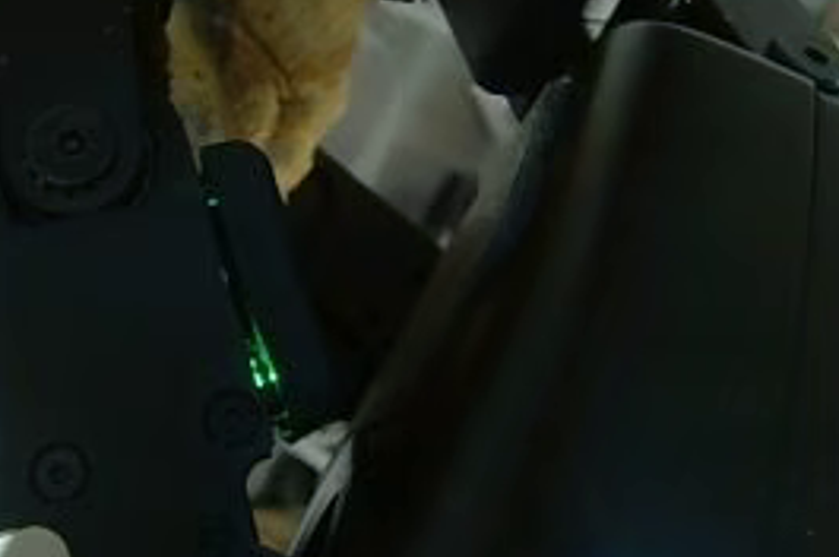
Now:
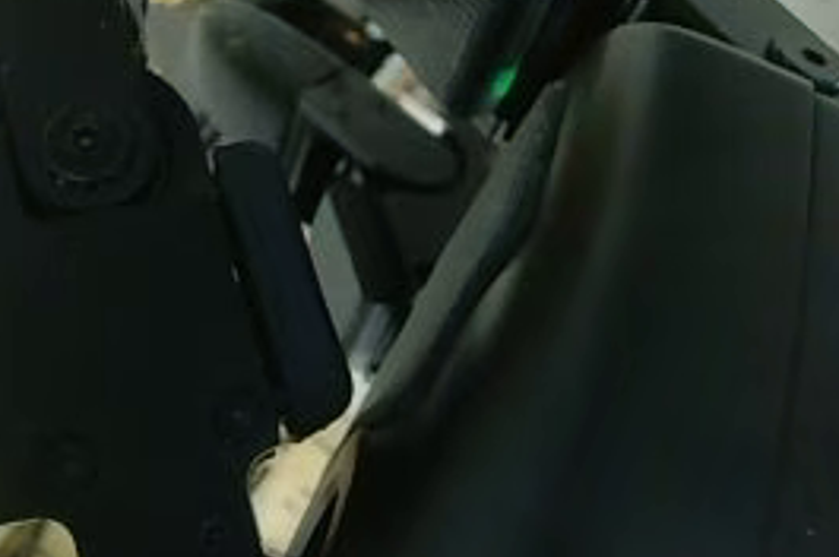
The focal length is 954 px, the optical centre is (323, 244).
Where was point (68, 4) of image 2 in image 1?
on the gripper
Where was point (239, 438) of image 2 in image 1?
on the gripper
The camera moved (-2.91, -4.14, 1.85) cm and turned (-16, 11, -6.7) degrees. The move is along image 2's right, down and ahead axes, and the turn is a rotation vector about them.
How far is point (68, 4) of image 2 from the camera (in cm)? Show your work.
Match in image 1: it moves with the camera, so can't triangulate
Estimated depth ≈ 7.9 cm
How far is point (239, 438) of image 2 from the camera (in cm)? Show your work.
Match in image 1: it moves with the camera, so can't triangulate
Estimated depth ≈ 7.3 cm
